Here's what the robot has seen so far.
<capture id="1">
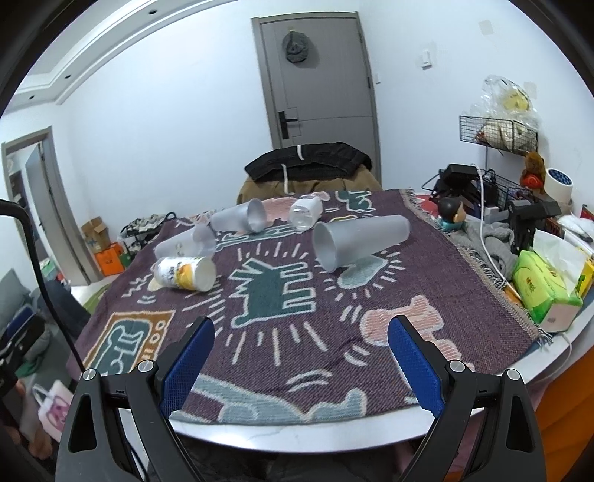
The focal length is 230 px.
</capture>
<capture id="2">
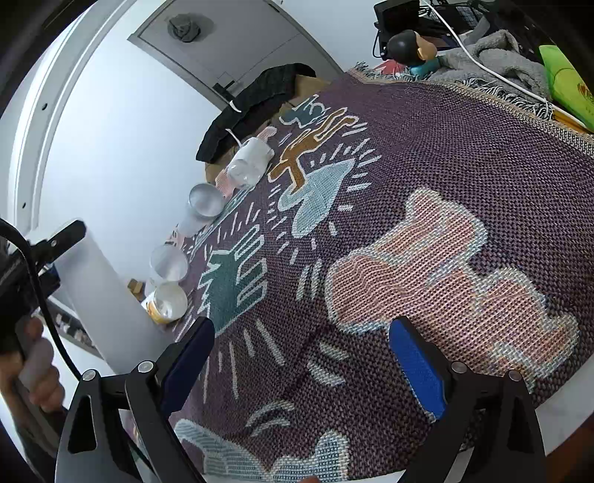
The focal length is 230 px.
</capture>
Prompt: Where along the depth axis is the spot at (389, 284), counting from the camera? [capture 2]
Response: It's 13.1 centimetres away.

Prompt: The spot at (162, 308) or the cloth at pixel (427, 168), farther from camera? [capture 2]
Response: It's the spot at (162, 308).

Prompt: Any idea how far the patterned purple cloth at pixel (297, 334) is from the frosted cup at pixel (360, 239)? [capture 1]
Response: It comes to 18.2 centimetres.

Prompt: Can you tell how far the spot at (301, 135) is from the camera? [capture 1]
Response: 165.4 centimetres from the camera.

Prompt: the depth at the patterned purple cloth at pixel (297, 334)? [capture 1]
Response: Roughly 29.2 centimetres.

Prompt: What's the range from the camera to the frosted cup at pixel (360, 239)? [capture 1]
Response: 36.7 centimetres, roughly.

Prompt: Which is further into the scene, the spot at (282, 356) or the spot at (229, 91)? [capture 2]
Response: The spot at (229, 91), it's more distant.

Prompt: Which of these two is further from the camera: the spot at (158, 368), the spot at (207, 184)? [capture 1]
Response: The spot at (207, 184), it's more distant.

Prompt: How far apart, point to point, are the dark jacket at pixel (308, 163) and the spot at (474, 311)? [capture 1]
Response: Just about 75.2 centimetres.

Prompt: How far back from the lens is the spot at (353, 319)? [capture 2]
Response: Approximately 13.7 centimetres.

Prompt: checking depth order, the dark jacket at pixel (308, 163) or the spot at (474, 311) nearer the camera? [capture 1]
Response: The spot at (474, 311).

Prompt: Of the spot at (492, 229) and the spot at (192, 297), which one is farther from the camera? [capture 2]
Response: That would be the spot at (192, 297).

